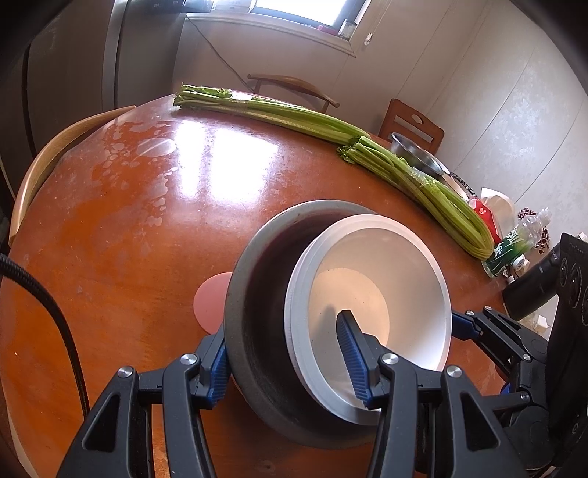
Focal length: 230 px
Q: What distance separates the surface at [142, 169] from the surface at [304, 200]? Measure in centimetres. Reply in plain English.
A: 21.1 cm or so.
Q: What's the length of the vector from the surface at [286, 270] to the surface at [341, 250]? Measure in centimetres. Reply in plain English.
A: approx 3.6 cm
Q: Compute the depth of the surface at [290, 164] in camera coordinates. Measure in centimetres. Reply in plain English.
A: Approximately 31.8 cm.
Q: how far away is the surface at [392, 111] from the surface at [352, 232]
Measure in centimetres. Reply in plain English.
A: Close to 119.3 cm.
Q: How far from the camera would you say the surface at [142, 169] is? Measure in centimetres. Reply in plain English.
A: About 21.8 cm from the camera.
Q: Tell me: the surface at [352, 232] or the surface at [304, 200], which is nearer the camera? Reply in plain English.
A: The surface at [352, 232], it seems.
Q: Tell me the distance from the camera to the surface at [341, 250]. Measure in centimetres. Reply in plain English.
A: I'd say 13.1 cm.
